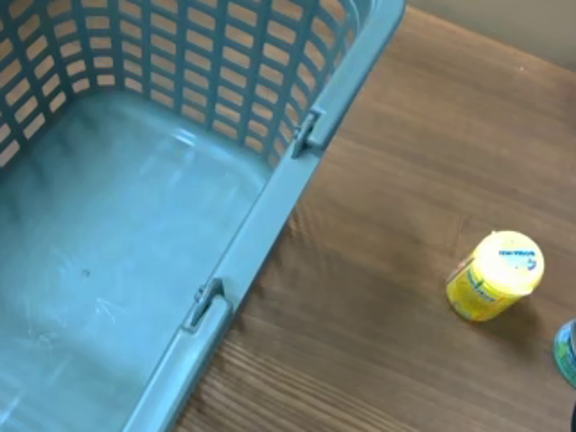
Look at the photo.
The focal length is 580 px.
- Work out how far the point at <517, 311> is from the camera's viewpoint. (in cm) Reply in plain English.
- The point at <517, 311> appears at a camera distance of 56.9cm.
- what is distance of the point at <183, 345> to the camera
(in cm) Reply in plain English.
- The distance from the camera to the point at <183, 345> is 23.0cm.
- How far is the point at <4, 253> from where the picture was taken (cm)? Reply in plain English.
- The point at <4, 253> is at a depth of 49.2cm.
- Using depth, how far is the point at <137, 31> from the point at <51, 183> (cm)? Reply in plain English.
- The real-world distance between the point at <137, 31> and the point at <51, 183> is approximately 15.9cm.
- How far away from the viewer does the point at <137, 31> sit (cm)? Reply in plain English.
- Relative to the camera, the point at <137, 31> sits at a depth of 50.8cm.
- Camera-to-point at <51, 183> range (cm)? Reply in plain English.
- The point at <51, 183> sits 52.7cm from the camera.
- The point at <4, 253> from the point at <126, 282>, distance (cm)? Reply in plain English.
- Measured in 3D, the distance from the point at <4, 253> to the point at <126, 282> is 10.6cm.
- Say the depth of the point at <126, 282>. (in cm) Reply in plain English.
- The camera sees the point at <126, 282> at a depth of 49.7cm.
